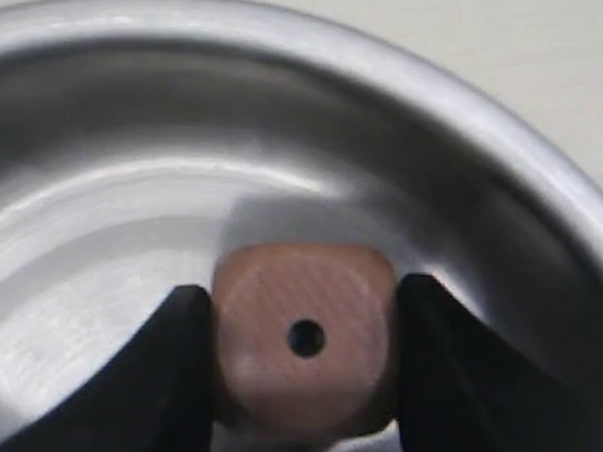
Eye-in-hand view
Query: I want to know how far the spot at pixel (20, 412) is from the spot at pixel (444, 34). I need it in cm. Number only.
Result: 12
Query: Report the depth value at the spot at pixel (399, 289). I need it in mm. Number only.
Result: 116
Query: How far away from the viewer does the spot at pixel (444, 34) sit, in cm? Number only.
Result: 16
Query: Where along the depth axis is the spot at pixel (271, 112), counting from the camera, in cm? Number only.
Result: 13
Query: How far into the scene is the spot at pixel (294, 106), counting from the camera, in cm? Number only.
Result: 13
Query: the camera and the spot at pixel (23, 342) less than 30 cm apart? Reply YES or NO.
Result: YES
